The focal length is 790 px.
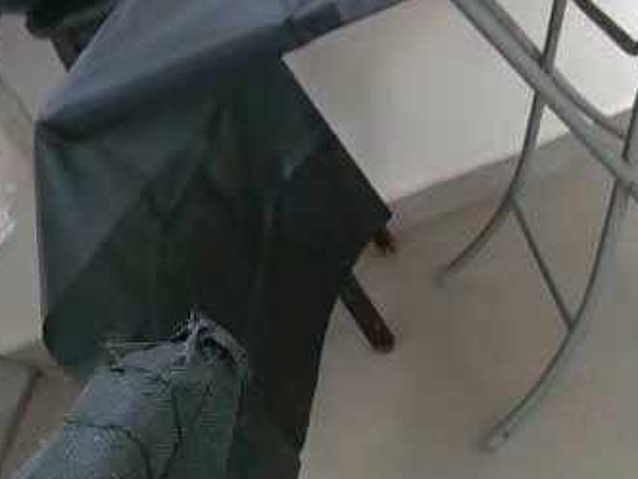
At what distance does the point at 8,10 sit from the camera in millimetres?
1085

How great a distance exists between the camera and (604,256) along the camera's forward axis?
3.050ft

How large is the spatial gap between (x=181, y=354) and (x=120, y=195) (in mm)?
513

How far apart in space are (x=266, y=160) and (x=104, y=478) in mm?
1042

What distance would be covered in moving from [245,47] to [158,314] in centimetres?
23.8

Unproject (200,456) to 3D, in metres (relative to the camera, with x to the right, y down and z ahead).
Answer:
(-0.013, 0.024, 0.089)

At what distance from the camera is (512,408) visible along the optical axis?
113.5cm

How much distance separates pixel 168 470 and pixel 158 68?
50.5cm

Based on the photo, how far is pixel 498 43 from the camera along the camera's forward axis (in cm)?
76.6

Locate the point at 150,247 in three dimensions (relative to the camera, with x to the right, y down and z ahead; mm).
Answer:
(-135, 6, 668)

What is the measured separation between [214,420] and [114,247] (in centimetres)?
52.6

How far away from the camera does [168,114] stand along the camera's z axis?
1.879 ft

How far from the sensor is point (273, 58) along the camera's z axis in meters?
0.545

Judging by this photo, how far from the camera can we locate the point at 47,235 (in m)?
0.583

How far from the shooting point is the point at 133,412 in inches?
3.14

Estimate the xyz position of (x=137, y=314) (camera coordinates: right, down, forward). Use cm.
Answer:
(-13.9, 5.9, 63.5)

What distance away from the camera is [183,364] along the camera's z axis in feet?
0.302
